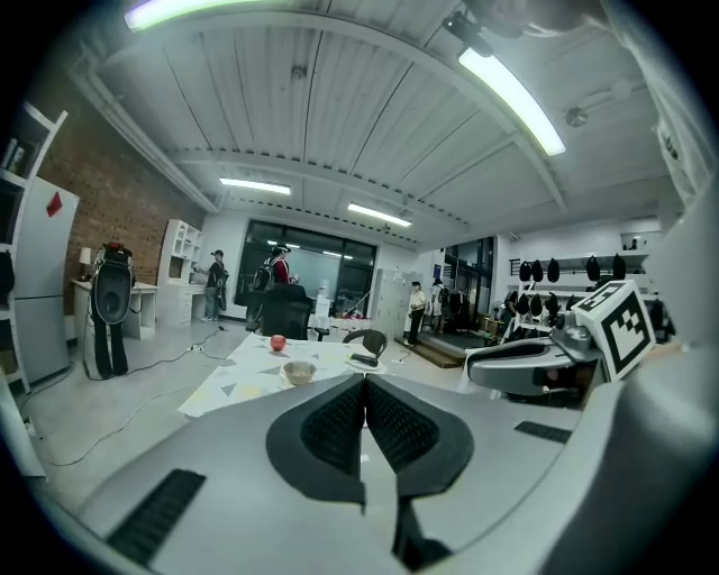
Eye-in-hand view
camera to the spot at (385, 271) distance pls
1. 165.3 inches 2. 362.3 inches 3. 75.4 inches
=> 1. 165.3 inches
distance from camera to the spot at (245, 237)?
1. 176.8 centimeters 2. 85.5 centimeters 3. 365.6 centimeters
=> 3. 365.6 centimeters
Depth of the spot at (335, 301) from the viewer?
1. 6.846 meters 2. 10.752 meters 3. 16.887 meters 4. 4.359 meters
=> 4. 4.359 meters
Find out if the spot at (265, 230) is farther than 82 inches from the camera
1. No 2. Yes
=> 2. Yes
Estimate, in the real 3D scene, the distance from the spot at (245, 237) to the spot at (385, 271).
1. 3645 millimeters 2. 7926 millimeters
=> 1. 3645 millimeters
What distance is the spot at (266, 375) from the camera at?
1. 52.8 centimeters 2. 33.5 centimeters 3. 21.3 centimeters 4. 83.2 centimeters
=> 1. 52.8 centimeters
